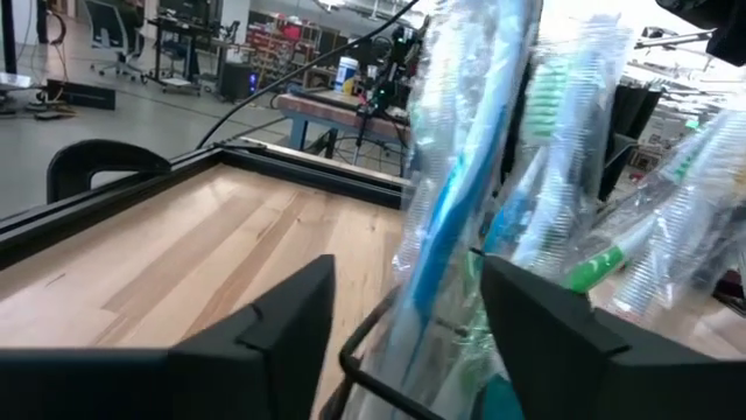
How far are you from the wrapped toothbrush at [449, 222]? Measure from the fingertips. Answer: 2.3 cm
